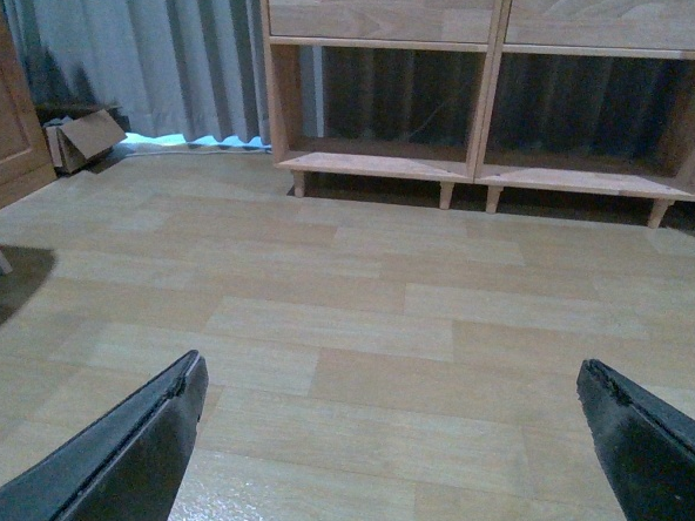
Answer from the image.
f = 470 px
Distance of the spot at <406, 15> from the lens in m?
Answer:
Roughly 1.229 m.
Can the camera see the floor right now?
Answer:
Yes.
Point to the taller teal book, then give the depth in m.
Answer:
I can't tell, because I don't see any taller teal book.
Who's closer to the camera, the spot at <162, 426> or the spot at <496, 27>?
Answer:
The spot at <162, 426>.
